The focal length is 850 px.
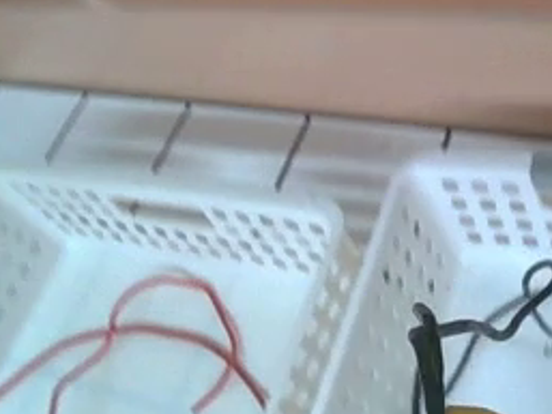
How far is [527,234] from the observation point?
1.320 feet

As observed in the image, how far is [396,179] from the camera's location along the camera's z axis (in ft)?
1.283

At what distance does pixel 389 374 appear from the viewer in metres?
0.396

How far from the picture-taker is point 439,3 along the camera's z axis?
408mm

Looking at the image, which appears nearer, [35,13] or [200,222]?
[200,222]

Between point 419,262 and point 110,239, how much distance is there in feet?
0.706

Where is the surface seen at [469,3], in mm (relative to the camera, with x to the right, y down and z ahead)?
(93, -99, 399)

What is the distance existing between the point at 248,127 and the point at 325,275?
21.0cm

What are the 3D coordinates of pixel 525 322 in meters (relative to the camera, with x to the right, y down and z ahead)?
(0.123, 0.058, 0.410)

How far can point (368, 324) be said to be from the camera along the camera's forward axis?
1.230 ft

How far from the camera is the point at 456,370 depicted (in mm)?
412

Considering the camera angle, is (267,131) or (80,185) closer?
(80,185)

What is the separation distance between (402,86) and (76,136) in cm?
26.7

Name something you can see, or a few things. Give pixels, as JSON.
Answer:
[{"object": "black cable", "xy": [426, 367]}]

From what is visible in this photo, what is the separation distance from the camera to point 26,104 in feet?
2.256

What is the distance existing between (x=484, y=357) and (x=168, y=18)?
0.904ft

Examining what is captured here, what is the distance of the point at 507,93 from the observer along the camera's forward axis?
44.7 cm

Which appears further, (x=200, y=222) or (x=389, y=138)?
(x=389, y=138)
